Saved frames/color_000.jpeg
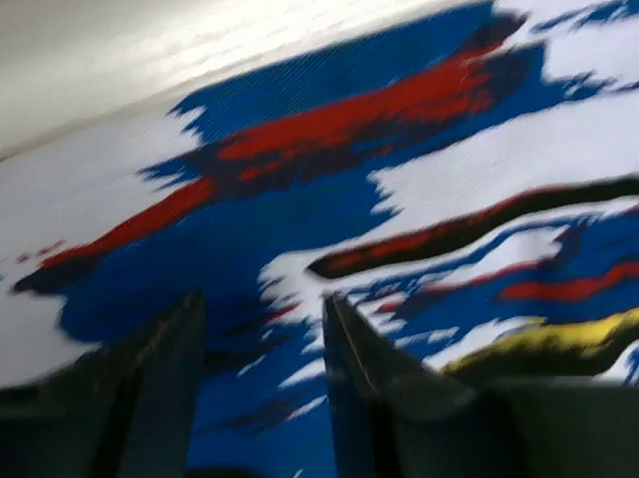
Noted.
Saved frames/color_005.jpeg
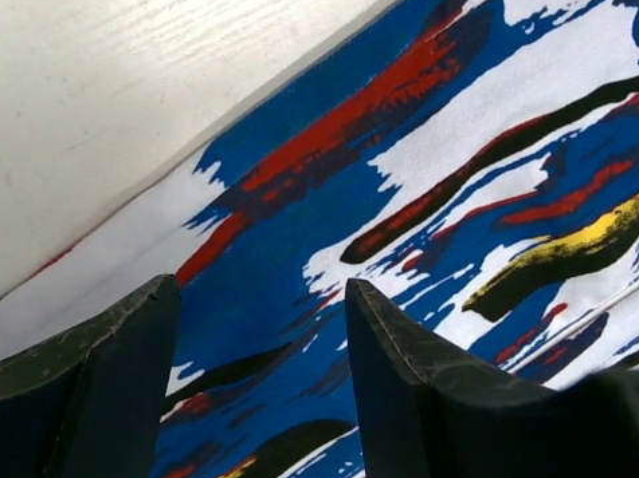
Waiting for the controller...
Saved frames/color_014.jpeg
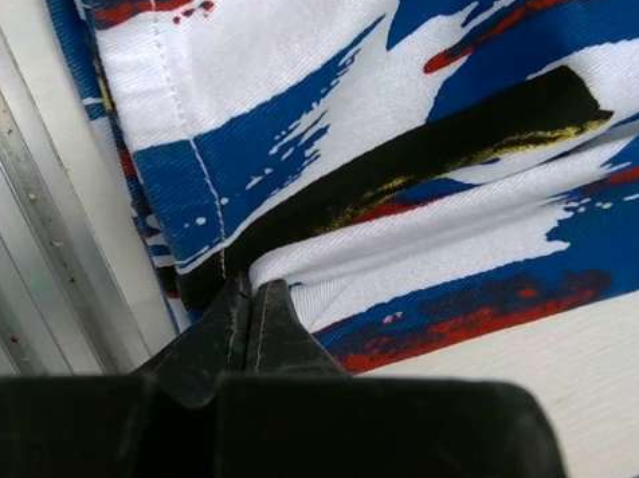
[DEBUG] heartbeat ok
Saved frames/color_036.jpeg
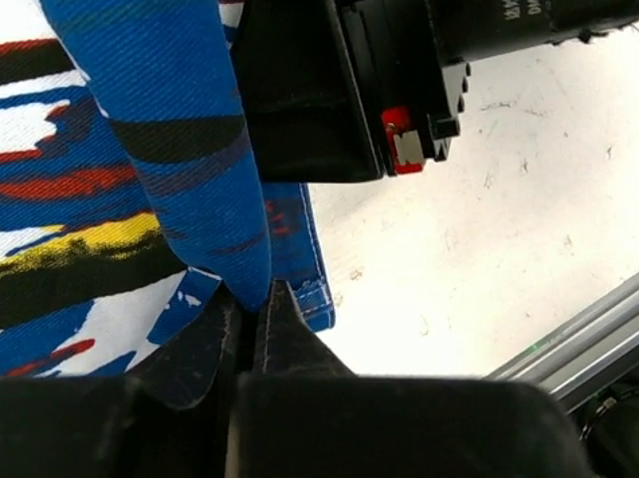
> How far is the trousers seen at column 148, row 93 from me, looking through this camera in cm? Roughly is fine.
approximately 11 cm
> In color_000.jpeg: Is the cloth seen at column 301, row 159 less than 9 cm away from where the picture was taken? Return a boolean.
false
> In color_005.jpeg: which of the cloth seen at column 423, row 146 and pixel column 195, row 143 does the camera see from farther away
the cloth seen at column 423, row 146
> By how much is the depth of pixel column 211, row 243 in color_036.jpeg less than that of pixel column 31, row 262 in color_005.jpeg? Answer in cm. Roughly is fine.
4 cm
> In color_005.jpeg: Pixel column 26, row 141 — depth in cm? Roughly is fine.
approximately 15 cm
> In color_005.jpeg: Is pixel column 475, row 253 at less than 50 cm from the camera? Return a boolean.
true
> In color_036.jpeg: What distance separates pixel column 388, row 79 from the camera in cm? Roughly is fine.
approximately 14 cm
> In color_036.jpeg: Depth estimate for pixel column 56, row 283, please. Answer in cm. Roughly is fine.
approximately 19 cm
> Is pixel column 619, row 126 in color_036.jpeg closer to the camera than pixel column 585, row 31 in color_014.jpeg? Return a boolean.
false
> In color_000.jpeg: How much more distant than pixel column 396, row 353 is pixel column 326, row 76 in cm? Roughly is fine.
approximately 6 cm
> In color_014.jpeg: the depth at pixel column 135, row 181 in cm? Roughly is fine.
approximately 14 cm
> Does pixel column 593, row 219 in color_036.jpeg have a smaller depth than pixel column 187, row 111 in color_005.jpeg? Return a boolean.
false
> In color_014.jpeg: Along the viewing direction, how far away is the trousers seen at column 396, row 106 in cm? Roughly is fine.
approximately 16 cm
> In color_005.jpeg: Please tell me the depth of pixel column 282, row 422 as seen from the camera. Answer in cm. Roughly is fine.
approximately 21 cm
